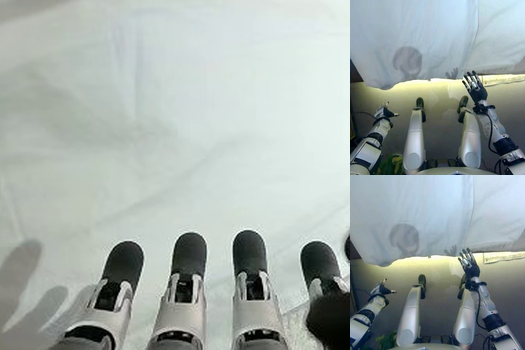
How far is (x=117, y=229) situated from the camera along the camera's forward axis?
0.32 metres

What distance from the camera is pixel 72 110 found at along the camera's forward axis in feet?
1.01

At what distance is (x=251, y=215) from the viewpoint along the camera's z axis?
12.16 inches

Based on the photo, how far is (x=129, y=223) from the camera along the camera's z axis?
0.32 metres

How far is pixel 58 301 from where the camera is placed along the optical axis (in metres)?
0.33
